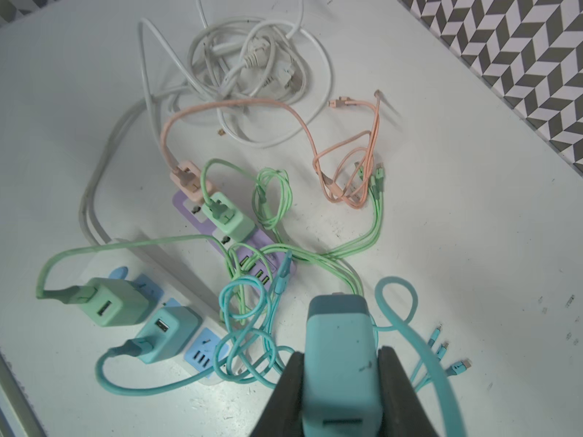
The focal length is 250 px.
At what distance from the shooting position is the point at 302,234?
1.033 feet

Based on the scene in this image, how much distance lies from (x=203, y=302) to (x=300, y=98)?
295mm

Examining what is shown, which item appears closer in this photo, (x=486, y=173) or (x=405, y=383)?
(x=405, y=383)

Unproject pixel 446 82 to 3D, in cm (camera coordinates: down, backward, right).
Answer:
(-20.9, -37.1, 25.4)

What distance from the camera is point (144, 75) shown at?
407 millimetres

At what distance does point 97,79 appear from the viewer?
41.4 cm

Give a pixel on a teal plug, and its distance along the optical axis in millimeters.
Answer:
(339,356), 79 millimeters

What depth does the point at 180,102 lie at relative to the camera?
1.276 feet

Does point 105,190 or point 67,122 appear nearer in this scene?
point 105,190

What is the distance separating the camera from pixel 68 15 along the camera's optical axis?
1.492 ft

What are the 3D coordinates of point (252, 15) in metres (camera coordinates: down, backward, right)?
(-0.318, -0.439, -0.059)

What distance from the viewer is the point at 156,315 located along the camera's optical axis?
237mm

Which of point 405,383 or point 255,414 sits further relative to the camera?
point 255,414

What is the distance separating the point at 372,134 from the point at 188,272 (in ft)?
0.92

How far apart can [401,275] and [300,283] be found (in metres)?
0.13

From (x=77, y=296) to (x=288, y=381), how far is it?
23.3 centimetres

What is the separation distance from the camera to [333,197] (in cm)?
32.4

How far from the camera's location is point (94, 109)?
397 mm
